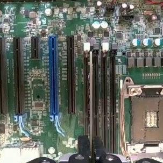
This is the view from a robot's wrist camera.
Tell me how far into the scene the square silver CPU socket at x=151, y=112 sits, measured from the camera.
25.6 cm.
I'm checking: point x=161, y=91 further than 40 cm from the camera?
No.
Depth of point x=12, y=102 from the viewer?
24.7 cm.
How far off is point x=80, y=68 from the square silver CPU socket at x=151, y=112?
10.0 cm.
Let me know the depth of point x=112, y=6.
23.0 cm.
